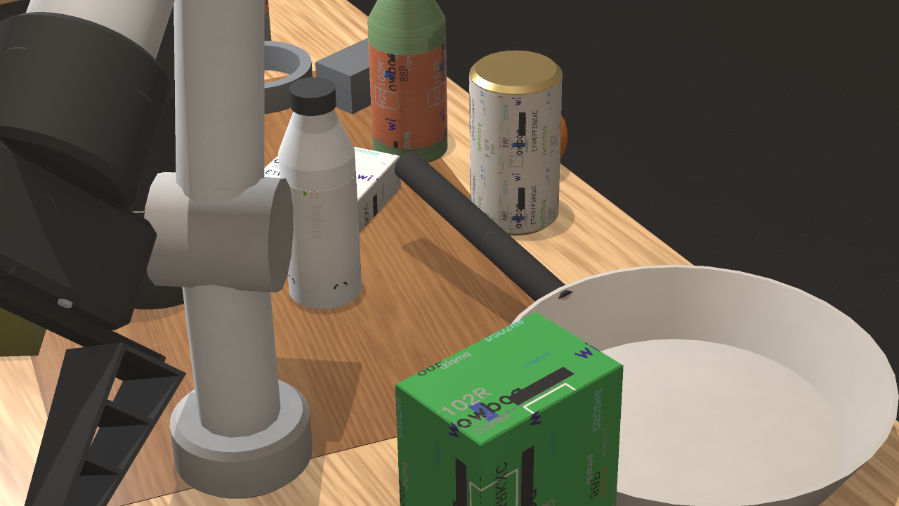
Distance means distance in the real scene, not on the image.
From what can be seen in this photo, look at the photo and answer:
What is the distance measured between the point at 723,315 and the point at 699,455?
0.422ft

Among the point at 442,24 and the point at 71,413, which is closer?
the point at 71,413

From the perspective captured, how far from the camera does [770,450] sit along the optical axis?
0.97 metres

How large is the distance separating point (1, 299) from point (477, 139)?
2.098 ft

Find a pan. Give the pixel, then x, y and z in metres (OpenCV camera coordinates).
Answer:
(706, 370), at (0.165, 0.076, 1.037)

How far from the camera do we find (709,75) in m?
3.02

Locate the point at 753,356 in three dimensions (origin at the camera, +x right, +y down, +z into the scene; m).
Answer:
(0.197, 0.067, 1.050)

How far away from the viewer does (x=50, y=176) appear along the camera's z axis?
0.55 meters

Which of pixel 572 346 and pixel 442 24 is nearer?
pixel 572 346

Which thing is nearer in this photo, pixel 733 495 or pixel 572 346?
pixel 572 346

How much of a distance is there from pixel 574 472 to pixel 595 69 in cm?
232.1

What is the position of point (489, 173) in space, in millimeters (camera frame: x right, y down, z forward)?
(29, -57, 1162)

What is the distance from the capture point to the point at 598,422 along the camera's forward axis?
78.4 cm

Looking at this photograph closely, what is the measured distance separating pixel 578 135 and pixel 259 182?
199.3cm

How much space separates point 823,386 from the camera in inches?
39.95

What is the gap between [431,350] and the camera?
1.07m

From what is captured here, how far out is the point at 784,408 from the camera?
3.291 ft

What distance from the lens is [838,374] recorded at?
3.305 ft
